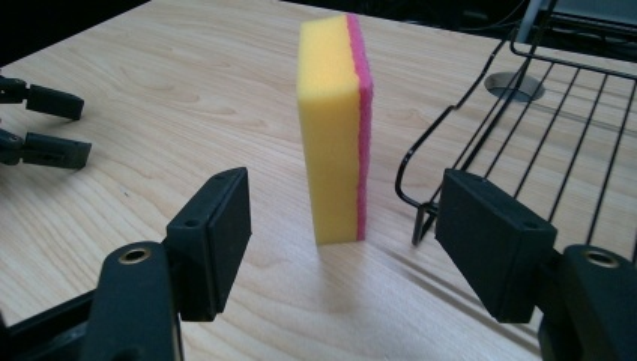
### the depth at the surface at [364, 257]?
19.5 cm

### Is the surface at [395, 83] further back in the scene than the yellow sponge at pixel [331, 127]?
Yes

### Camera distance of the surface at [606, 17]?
115.7 cm

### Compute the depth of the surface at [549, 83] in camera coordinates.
29.5 cm

